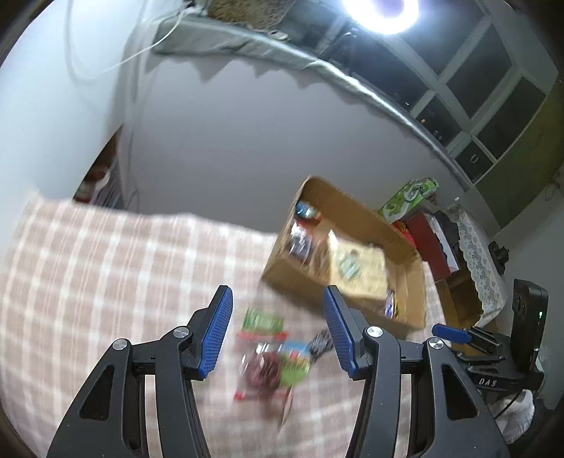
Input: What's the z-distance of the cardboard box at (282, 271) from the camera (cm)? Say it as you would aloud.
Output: Twenty-three centimetres.
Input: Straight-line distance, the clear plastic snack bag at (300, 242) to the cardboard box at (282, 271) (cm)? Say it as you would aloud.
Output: Six centimetres.
